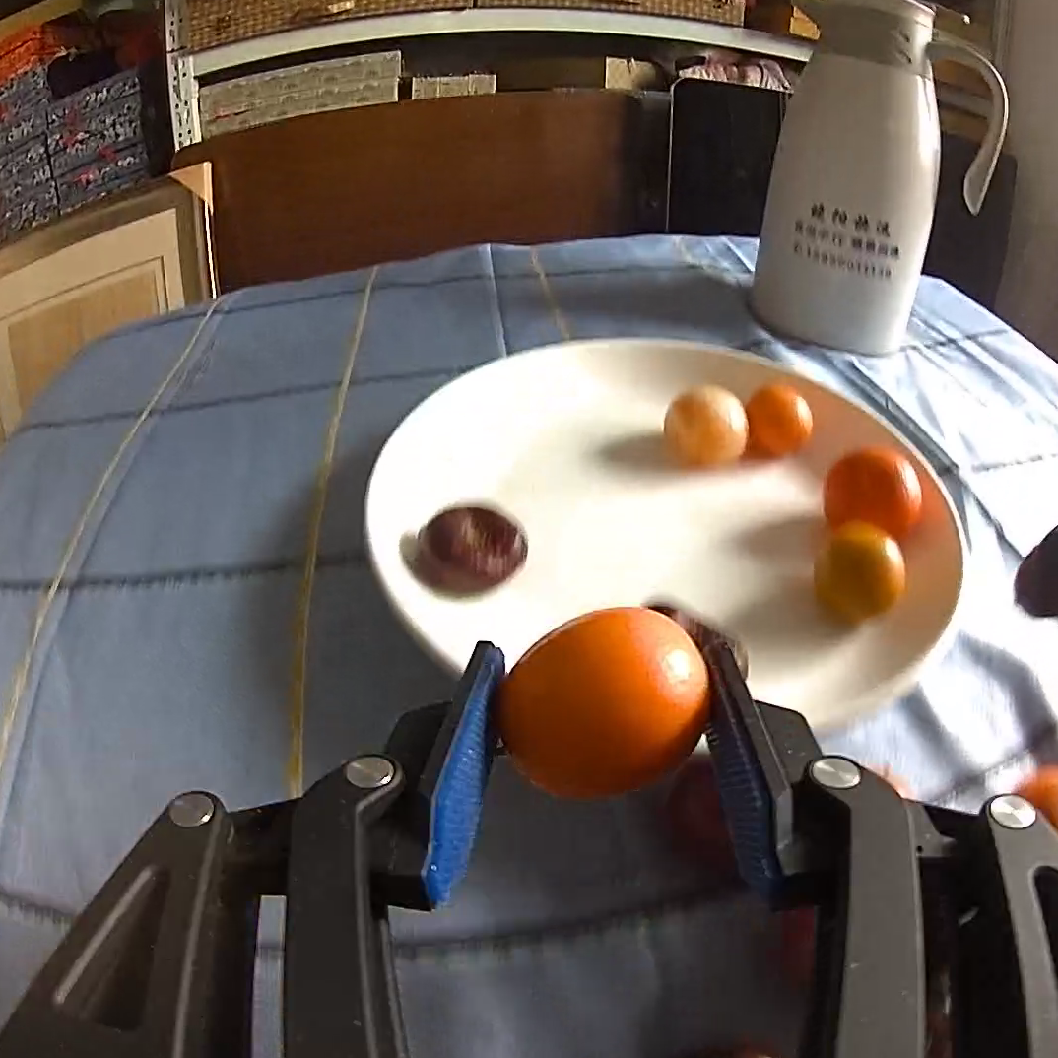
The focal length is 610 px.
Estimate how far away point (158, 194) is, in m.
0.752
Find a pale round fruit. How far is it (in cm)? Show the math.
Location: (704, 424)
Opposite edges: (663, 426), (747, 426)
Apparent span = 747 - 663 = 84 px
Physical span ≈ 4.2 cm
Distance from the camera = focal length · physical span / apparent span = 610 · 4.2 / 84 = 30.5 cm
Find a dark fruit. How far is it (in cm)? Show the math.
Location: (469, 548)
Opposite edges: (416, 549), (526, 549)
Apparent span = 526 - 416 = 110 px
Physical span ≈ 4.2 cm
Distance from the camera = focal length · physical span / apparent span = 610 · 4.2 / 110 = 23.3 cm
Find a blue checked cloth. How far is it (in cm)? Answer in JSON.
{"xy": [102, 654], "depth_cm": 19.6}
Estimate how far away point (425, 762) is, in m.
0.082
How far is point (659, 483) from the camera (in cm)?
29.5
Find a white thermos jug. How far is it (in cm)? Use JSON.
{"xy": [852, 192], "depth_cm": 36.7}
